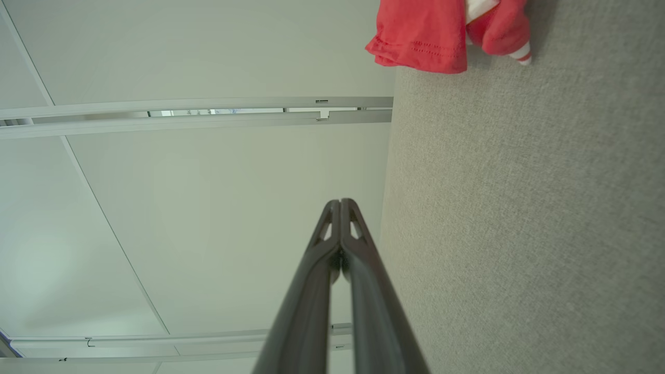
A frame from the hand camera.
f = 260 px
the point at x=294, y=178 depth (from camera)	84.3 centimeters
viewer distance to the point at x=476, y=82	19.7 centimeters
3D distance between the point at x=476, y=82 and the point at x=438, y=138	7.0 centimeters
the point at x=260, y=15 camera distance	62.9 centimeters
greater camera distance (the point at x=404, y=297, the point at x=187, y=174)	The point at x=187, y=174
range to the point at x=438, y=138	25.9 centimeters
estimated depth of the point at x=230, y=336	121.8 centimeters
